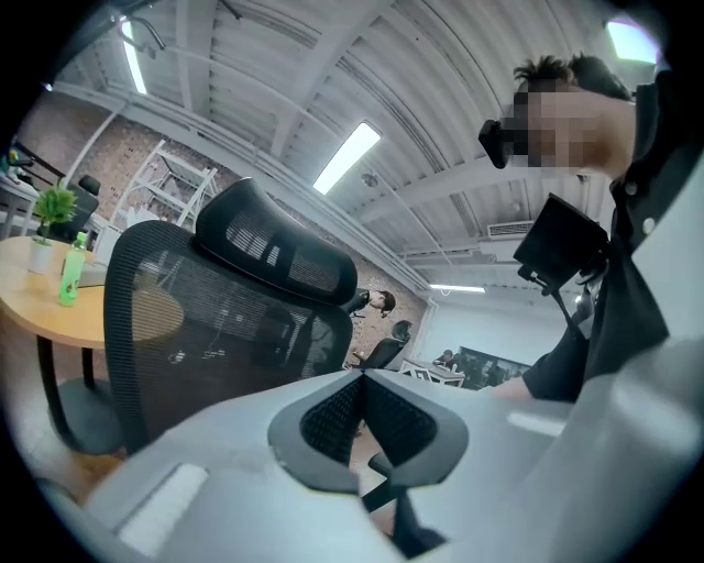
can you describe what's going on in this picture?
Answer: it's a fisheye view of an office with a black chair up close, a round wooden table with a plant and a green bottle on the left, and a person in dark clothes with a blurred-out face on the right.
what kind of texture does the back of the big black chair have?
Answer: a see-through mesh
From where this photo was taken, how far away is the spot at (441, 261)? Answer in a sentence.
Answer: That's 3.08 m.
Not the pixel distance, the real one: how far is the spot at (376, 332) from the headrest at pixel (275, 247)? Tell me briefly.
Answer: Looks like 3.74 m.
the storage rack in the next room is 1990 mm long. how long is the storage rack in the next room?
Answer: the storage rack in the next room is 1990 mm long.
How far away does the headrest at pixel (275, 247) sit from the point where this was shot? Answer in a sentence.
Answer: The headrest at pixel (275, 247) sits about 0.28 m away.
